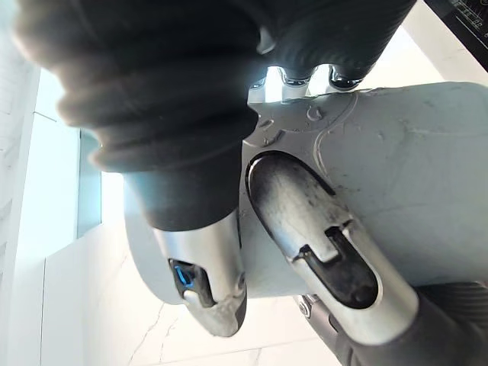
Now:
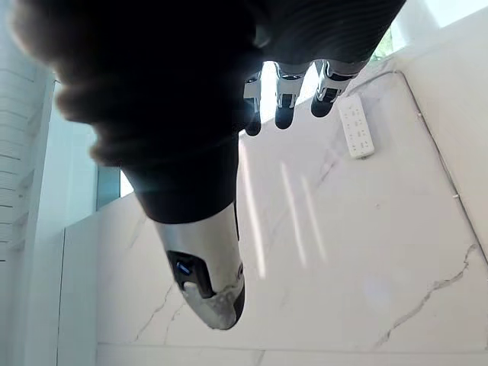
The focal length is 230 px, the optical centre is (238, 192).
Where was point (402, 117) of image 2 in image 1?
hidden
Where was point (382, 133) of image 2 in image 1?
hidden
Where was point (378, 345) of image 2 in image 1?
hidden
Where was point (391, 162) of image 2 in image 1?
hidden
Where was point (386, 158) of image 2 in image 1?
hidden
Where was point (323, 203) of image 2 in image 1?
hidden
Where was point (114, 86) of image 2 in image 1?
on the gripper
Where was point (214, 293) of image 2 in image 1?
on the gripper
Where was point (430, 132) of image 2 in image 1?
hidden
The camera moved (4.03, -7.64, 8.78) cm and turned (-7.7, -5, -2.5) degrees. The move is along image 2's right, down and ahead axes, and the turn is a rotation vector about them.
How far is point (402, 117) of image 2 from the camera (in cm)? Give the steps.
Same point in image 1: hidden, so can't triangulate
Depth: about 53.7 cm
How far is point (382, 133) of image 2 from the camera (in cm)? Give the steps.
Same point in image 1: hidden, so can't triangulate
Depth: about 55.5 cm
